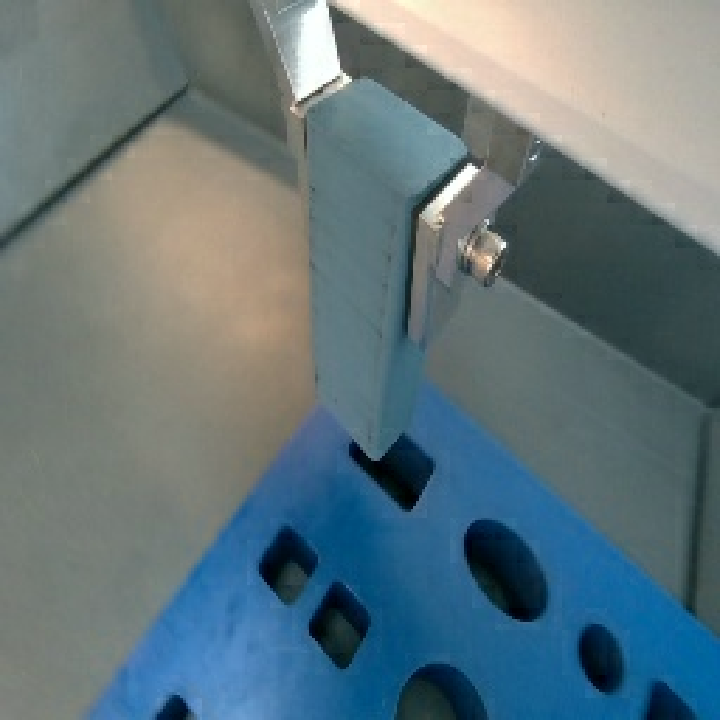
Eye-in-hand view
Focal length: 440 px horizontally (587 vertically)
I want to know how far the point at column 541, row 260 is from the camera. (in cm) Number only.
34.8
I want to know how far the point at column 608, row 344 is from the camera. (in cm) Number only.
35.1
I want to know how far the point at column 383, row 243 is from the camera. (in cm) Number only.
11.7
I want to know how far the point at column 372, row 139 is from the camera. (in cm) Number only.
11.7
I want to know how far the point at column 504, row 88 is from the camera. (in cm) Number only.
7.5
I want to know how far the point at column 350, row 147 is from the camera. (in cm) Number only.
11.4
